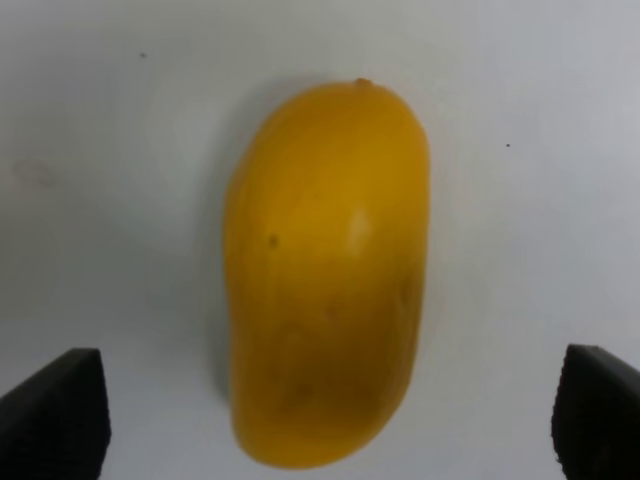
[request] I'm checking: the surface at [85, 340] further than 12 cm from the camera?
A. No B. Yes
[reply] B
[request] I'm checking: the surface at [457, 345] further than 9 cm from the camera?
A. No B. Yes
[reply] B
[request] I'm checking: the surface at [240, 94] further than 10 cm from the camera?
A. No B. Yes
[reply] B
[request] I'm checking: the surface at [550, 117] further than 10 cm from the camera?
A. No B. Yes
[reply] B
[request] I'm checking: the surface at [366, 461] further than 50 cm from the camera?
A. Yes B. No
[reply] B
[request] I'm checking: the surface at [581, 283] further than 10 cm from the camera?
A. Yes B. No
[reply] A
